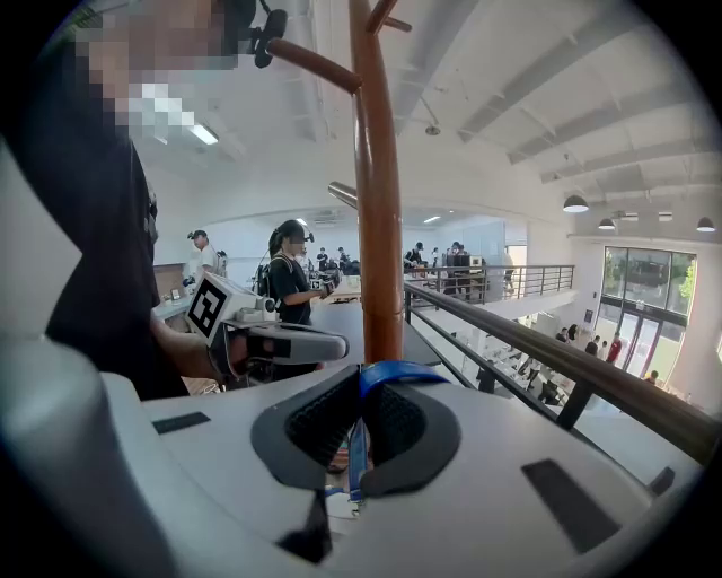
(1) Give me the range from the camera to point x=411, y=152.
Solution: About 8.9 feet
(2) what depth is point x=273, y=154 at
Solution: About 7.9 feet
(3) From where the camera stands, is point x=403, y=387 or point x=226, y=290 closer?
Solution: Point x=403, y=387
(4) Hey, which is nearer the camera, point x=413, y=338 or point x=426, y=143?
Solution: Point x=413, y=338
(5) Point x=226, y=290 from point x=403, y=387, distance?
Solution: About 0.6 feet
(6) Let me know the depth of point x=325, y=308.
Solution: About 5.6 feet
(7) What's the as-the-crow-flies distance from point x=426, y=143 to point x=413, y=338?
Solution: About 11.7 feet
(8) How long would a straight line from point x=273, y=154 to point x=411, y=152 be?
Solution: About 8.3 feet
